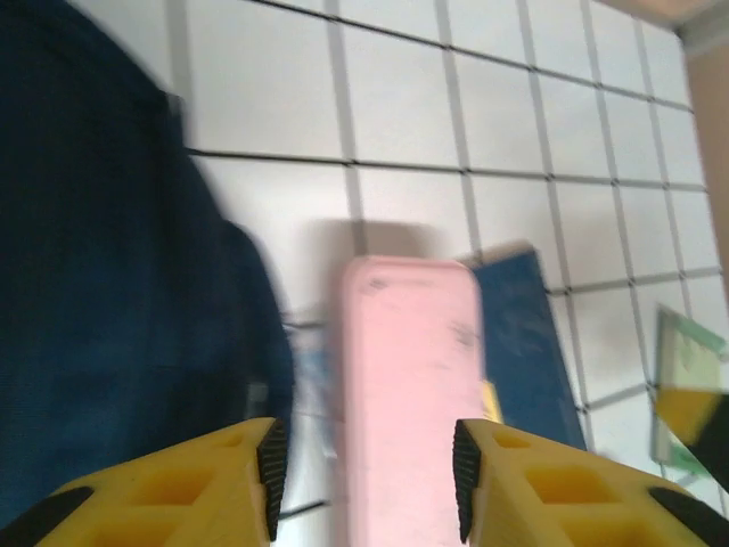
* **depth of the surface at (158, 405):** 19 centimeters
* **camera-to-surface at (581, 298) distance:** 39 centimeters
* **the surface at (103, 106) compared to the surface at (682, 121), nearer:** The surface at (103, 106)
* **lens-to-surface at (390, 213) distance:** 30 centimeters
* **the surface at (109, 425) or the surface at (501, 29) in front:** The surface at (109, 425)
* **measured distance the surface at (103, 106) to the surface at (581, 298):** 38 centimeters
